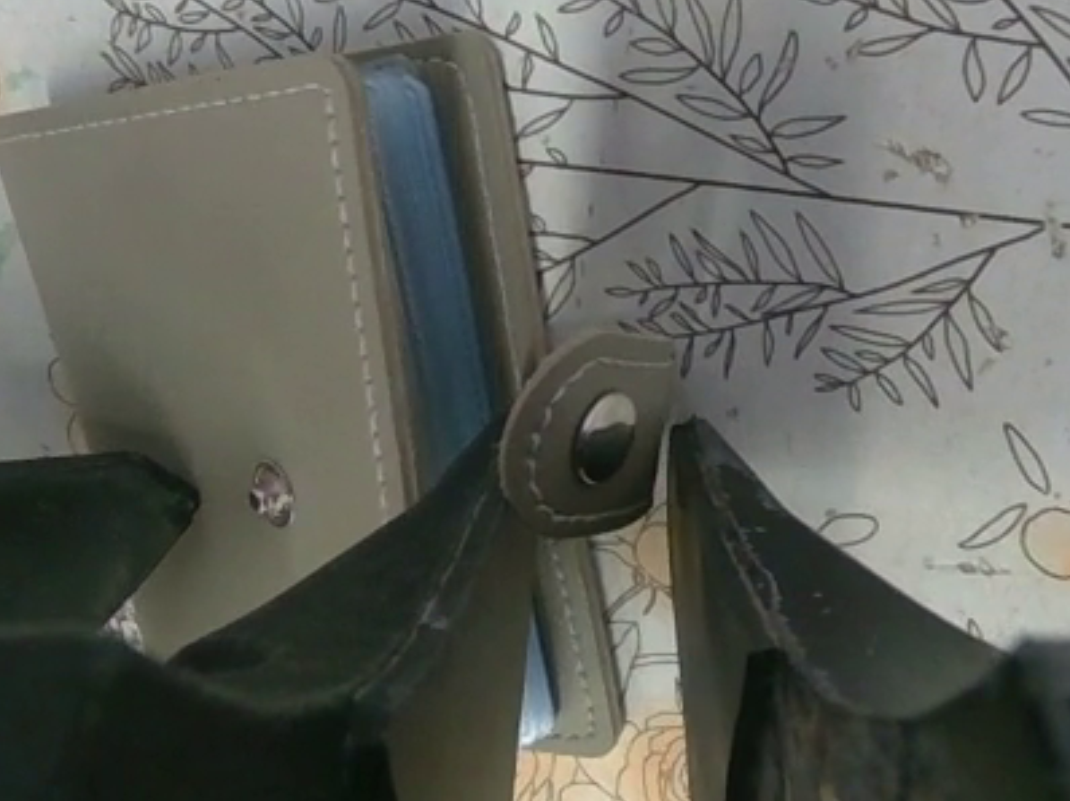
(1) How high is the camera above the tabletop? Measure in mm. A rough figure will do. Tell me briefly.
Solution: The camera is 133mm above the tabletop.
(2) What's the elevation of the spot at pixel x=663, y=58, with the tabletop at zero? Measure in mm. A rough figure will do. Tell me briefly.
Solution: The spot at pixel x=663, y=58 is 0mm above the tabletop.
